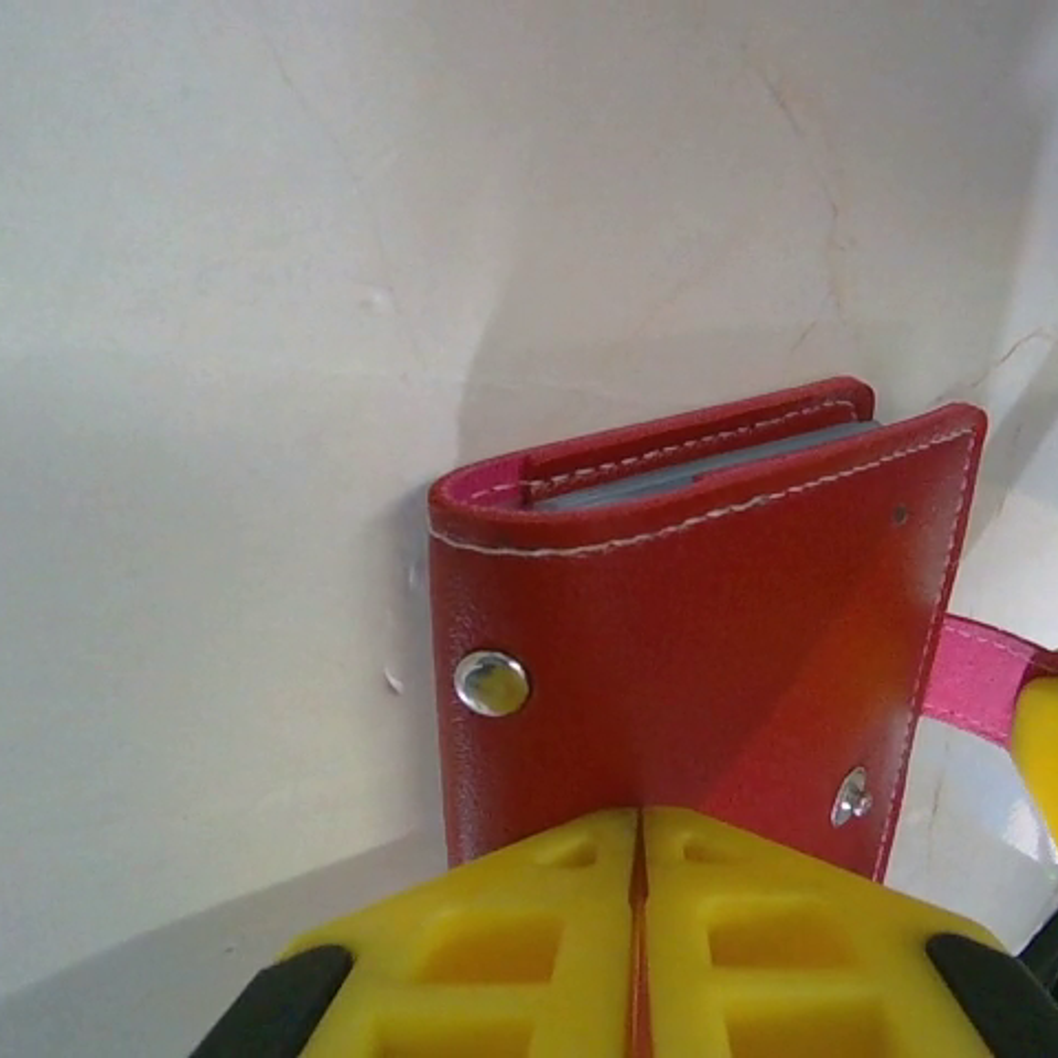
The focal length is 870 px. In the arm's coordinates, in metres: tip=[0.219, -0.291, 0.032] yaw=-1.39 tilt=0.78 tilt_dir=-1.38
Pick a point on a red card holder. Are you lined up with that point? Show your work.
Red card holder: at (724, 638)
Spot straight below the gripper: (547, 781)
Gap right in the picture ~ 0.013 m
Gap up in the picture ~ 0.022 m
Picture right, in the arm's axes = (cos(yaw), sin(yaw)) = (cos(-1.39), sin(-1.39)) = (0.180, -0.984)
Picture up, in the arm's axes = (-sin(yaw), cos(yaw)) = (0.984, 0.180)
Move = gap right * picture right + gap up * picture up = 0.013 * (0.180, -0.984) + 0.022 * (0.984, 0.180) = (0.024, -0.009) m
New position = tip + move = (0.219, -0.291) + (0.024, -0.009) = (0.243, -0.300) m
Length of the move = sqrt(0.024**2 + (-0.009)**2) = 0.026 m
Lined up (within 0.02 m)? 0.026 >= 0.02, so no
